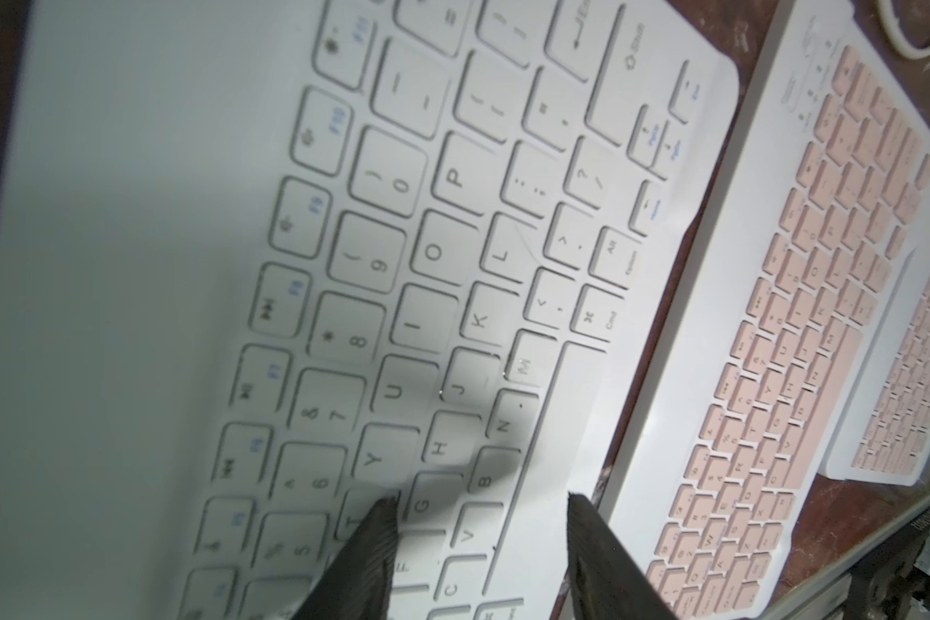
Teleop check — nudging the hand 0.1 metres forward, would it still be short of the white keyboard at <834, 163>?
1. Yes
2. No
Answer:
2
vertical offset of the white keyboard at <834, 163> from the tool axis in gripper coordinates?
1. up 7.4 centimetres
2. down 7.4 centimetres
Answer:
1
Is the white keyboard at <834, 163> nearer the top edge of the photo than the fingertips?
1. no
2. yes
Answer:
2
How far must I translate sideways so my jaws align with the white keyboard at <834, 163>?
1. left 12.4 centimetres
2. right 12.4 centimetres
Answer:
2
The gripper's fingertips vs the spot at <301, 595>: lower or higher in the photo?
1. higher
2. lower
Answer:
1
